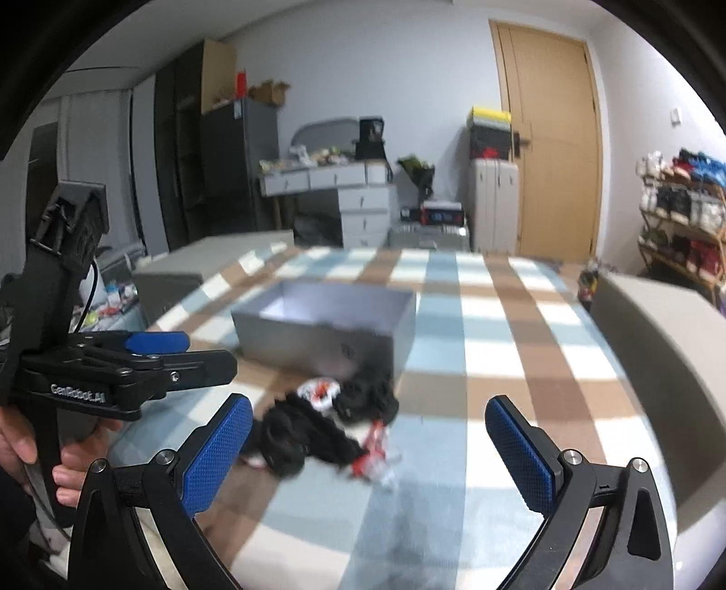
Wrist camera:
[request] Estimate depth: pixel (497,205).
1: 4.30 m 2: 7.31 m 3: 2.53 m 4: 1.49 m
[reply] 4
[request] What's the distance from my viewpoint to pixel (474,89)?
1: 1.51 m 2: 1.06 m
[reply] 1
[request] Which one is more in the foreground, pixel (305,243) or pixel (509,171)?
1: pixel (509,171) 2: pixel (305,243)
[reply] 1
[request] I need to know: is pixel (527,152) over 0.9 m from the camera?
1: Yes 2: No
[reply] 1
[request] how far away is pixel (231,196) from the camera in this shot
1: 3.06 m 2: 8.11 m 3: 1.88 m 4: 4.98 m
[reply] 3
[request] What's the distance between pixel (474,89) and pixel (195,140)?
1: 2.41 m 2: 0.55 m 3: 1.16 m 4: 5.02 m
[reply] 1
